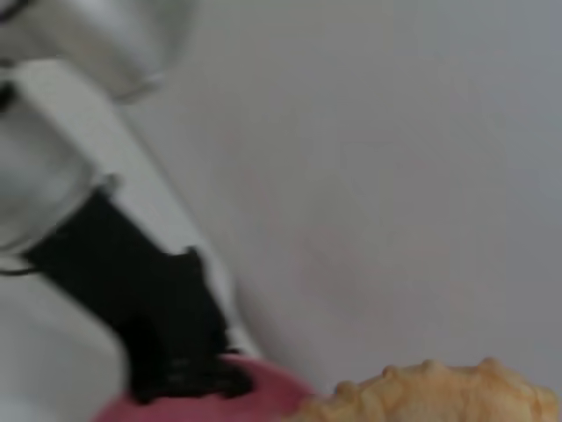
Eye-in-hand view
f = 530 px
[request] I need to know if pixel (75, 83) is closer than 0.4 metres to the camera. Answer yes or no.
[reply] No
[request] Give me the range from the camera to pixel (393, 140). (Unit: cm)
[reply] 39.6 centimetres
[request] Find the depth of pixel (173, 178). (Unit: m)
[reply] 0.612 metres
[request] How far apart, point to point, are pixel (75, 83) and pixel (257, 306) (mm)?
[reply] 367 millimetres
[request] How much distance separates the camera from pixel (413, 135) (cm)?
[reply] 38.4 centimetres
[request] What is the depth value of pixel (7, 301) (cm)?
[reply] 41.7 centimetres
